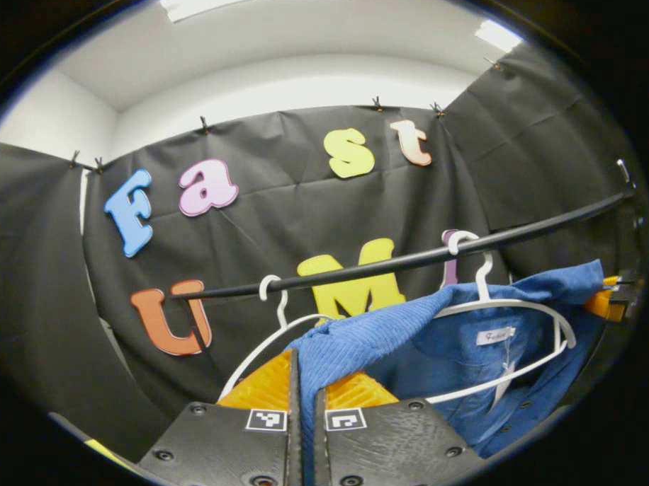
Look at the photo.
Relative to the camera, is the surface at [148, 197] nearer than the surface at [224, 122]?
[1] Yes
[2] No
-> 1
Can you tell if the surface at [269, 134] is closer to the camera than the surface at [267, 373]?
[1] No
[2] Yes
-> 1
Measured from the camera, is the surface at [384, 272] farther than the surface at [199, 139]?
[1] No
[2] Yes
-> 1
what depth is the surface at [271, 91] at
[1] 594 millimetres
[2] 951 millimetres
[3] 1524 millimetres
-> 2
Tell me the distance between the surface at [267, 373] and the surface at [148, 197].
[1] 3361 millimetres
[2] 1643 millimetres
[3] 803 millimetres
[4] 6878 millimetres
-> 3
